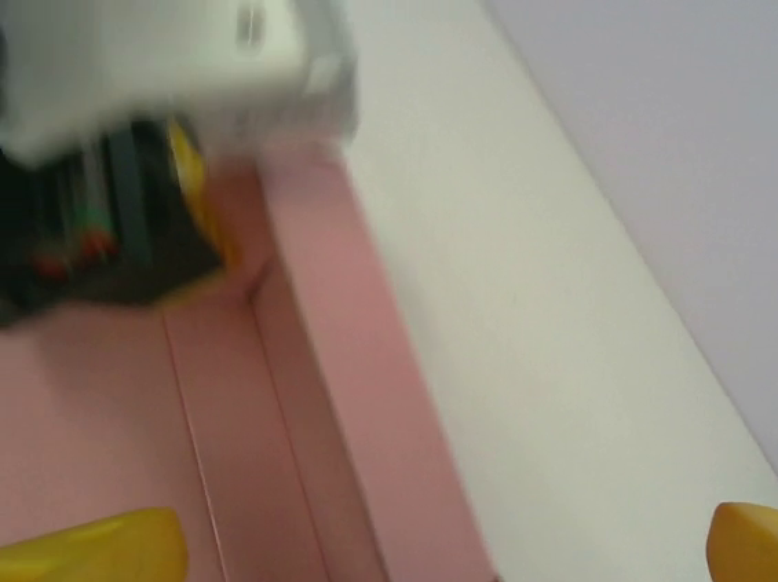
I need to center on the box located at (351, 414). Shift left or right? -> left
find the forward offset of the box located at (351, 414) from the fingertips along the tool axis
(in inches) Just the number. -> 2.0
